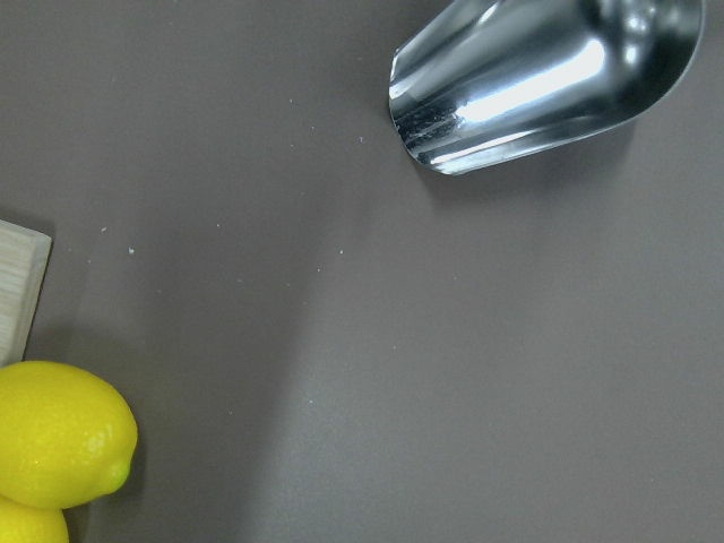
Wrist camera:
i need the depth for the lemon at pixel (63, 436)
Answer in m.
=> approx. 0.247 meters
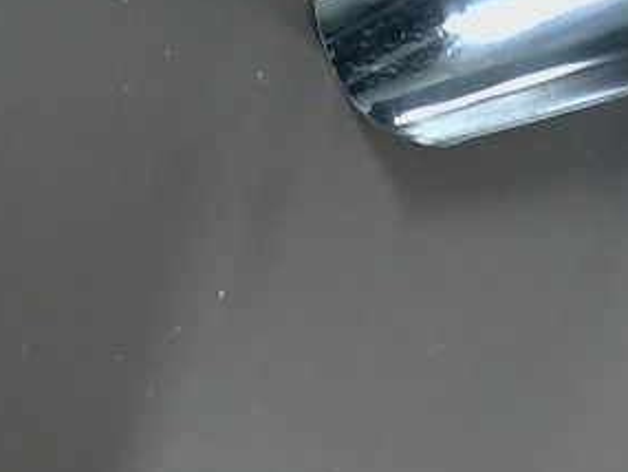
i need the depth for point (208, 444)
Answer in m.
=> approx. 0.294 meters
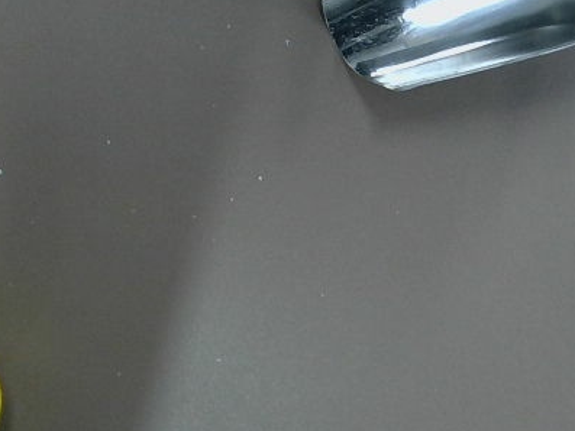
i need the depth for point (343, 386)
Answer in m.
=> approx. 0.318 meters
